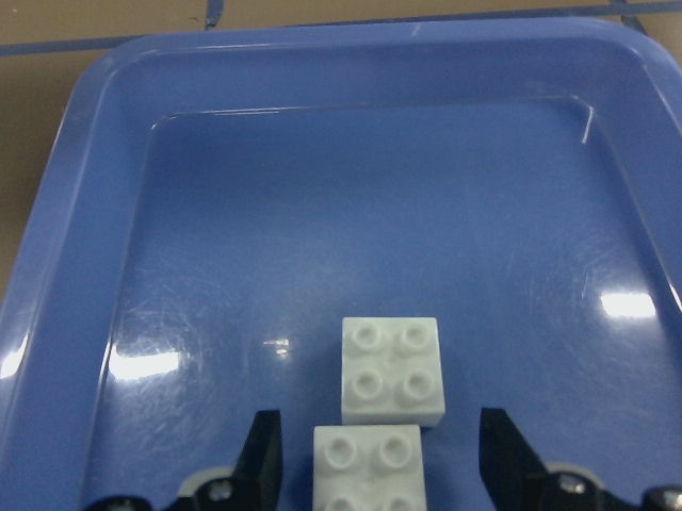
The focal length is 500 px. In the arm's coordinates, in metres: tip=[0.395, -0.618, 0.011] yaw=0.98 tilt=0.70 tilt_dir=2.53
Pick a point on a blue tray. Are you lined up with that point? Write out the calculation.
Blue tray: pixel (249, 188)
Where the gripper would land if lowered vertically: (379, 433)
Offset right in the picture: about -0.052 m
Offset up in the picture: about 0.108 m
Picture right, in the arm's axes = (cos(yaw), sin(yaw)) = (cos(0.98), sin(0.98)) = (0.557, 0.830)
Picture up, in the arm's axes = (-sin(yaw), cos(yaw)) = (-0.830, 0.557)
Move = offset right * picture right + offset up * picture up = -0.052 * (0.557, 0.830) + 0.108 * (-0.830, 0.557) = (-0.119, 0.017) m
Target = tip + move = (0.395, -0.618) + (-0.119, 0.017) = (0.276, -0.601) m
Distance to move = sqrt((-0.119)^2 + 0.017^2) = 0.120 m
Lined up (within 0.02 m)? 0.120 >= 0.02, so no
